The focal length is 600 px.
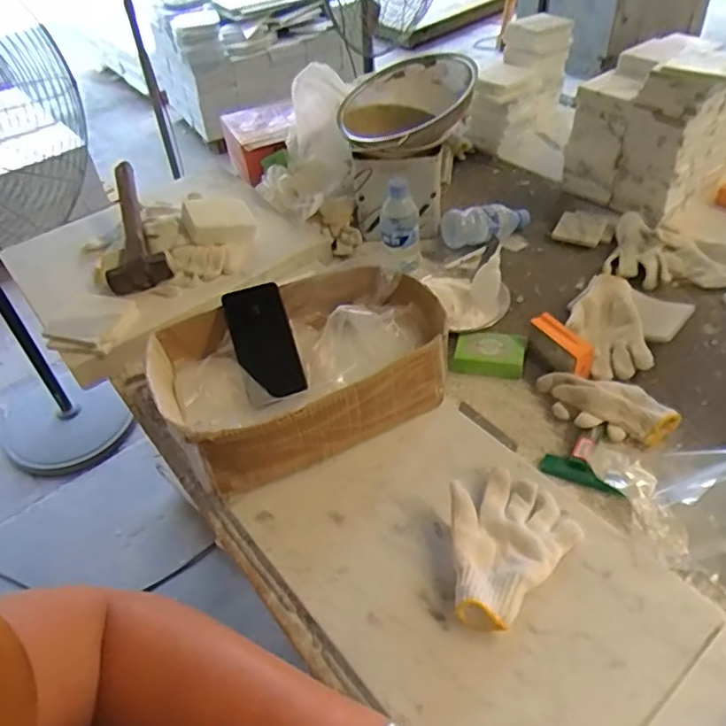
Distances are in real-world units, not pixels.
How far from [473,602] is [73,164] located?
4.581 ft

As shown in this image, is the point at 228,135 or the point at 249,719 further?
the point at 228,135

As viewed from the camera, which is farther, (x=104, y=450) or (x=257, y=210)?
(x=104, y=450)

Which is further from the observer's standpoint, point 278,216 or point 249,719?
point 278,216

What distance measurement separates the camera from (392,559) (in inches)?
25.36

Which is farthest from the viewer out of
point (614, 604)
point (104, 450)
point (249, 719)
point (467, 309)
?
point (104, 450)

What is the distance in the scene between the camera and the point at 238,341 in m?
0.77

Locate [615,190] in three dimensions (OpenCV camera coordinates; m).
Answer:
(0.432, -0.294, 1.020)

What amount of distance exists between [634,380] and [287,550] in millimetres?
492

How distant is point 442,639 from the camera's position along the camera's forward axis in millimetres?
581

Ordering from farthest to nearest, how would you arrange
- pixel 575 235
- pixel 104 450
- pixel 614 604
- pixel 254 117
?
pixel 104 450 → pixel 254 117 → pixel 575 235 → pixel 614 604

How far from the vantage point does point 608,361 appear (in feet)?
2.64

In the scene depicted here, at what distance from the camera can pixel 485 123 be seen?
45.26 inches

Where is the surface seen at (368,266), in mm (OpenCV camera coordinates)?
(8, -133, 826)

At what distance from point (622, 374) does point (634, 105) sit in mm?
435

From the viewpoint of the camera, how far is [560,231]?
991mm

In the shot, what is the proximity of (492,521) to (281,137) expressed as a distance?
78.9 centimetres

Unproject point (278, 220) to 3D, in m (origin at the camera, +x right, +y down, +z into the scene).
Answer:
(-0.145, -0.243, 1.021)

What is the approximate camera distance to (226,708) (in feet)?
0.98

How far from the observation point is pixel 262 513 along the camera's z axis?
0.70 m

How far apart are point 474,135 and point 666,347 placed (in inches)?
23.30

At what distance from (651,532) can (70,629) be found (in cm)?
56.0

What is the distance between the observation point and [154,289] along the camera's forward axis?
917 mm
